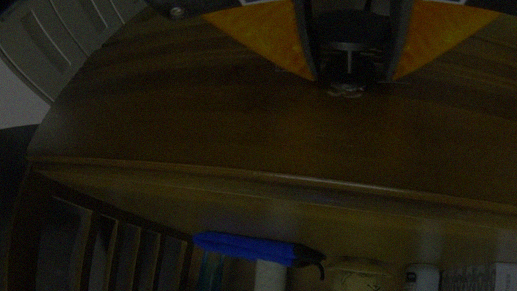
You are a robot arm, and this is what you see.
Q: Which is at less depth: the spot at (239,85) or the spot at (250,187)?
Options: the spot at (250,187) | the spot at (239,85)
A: the spot at (250,187)
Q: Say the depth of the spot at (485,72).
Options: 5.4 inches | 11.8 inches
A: 5.4 inches
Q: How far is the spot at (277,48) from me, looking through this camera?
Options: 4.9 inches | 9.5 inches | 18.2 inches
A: 4.9 inches
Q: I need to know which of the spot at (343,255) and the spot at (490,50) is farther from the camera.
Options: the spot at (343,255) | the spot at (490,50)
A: the spot at (343,255)
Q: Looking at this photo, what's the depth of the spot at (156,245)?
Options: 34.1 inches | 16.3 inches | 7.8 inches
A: 16.3 inches
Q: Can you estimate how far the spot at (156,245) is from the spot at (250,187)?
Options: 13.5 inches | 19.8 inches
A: 13.5 inches
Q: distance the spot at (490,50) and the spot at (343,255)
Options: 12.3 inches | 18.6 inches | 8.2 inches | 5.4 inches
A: 12.3 inches
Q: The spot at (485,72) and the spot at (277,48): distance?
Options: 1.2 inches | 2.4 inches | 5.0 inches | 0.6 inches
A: 5.0 inches
